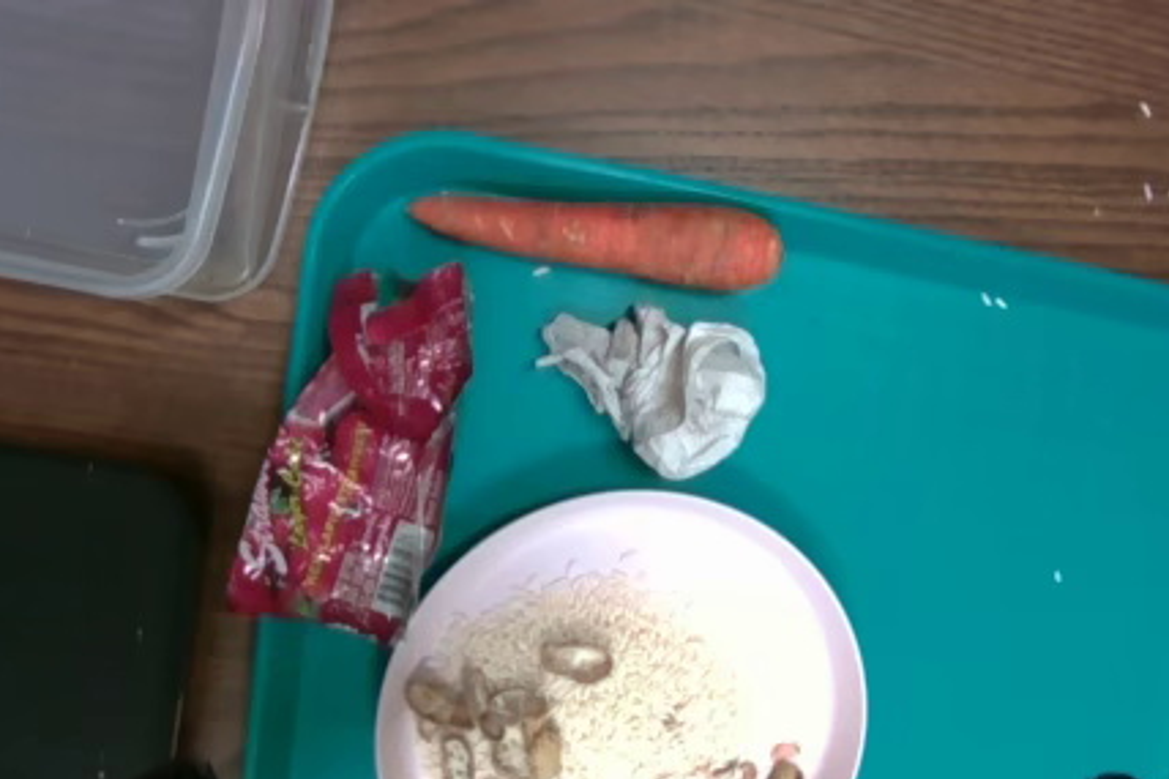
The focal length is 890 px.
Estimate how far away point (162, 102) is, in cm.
29.5
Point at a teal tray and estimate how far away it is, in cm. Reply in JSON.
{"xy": [1022, 460], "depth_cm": 37.0}
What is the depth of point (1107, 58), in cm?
35.5
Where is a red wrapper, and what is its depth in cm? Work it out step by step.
Location: (342, 528)
Edge pixels: (320, 617), (399, 302)
Size in pixels = sqrt((399 - 320)^2 + (617 - 302)^2) = 325 px
True size: about 11.0 cm
Distance = focal length * true size / size in pixels = 890 * 11.0 / 325 = 30.1 cm
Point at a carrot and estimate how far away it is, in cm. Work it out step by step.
Location: (708, 247)
Edge pixels: (448, 236), (783, 250)
Size in pixels = sqrt((783 - 448)^2 + (250 - 236)^2) = 335 px
True size: about 11.6 cm
Distance = focal length * true size / size in pixels = 890 * 11.6 / 335 = 30.8 cm
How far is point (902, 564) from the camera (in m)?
0.366
